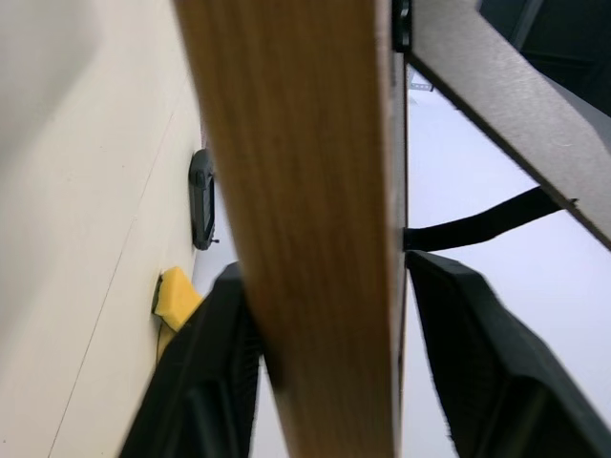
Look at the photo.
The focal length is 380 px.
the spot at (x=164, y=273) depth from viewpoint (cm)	43.3
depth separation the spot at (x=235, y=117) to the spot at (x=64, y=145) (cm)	14.6
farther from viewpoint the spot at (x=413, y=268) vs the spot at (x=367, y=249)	spot at (x=413, y=268)
